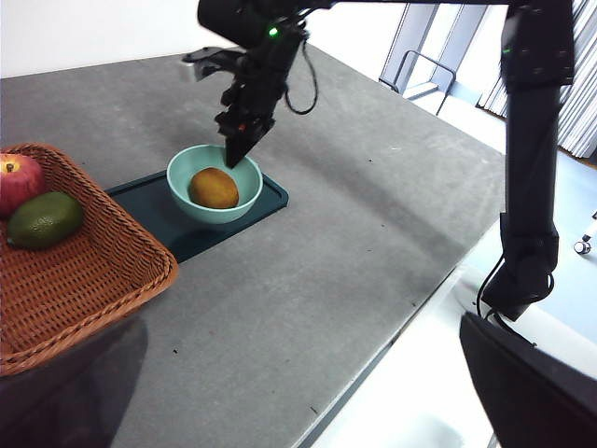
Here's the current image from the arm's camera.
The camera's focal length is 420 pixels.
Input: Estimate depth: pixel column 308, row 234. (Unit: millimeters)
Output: 643 millimeters
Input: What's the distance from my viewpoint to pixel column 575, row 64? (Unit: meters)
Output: 0.438 meters
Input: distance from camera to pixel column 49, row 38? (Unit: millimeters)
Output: 766 millimeters
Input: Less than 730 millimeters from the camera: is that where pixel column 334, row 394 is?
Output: yes
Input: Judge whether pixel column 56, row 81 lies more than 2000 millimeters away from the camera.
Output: no
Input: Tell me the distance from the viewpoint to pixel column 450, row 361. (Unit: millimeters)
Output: 531 millimeters
